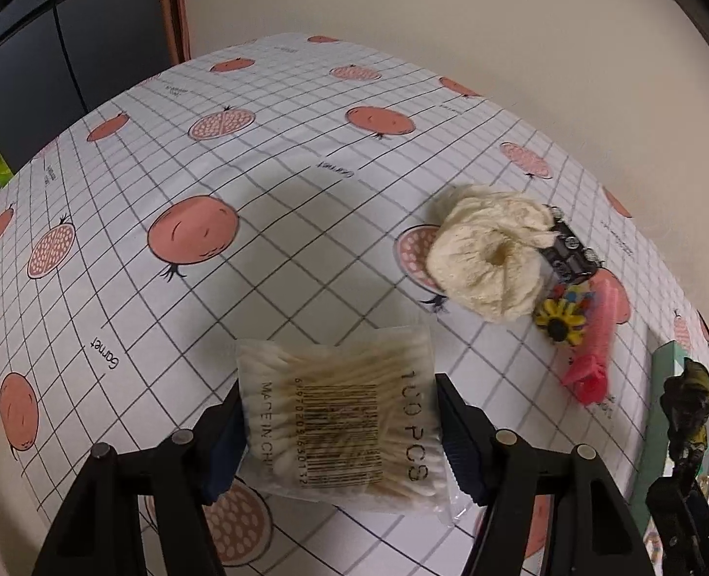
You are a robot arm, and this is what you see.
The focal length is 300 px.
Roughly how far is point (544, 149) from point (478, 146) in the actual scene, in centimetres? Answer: 13.1
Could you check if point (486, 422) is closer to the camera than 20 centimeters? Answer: Yep
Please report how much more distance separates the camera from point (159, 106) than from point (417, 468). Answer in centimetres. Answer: 19.4
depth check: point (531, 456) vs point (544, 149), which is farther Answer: point (544, 149)
